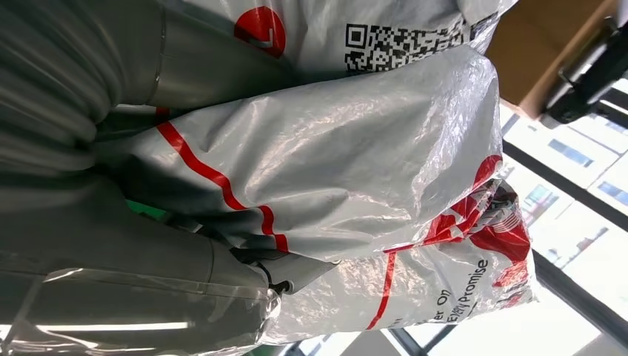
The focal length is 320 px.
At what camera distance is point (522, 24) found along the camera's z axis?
457mm

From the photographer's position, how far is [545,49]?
1.450ft

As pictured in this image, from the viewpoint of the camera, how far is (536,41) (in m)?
0.448
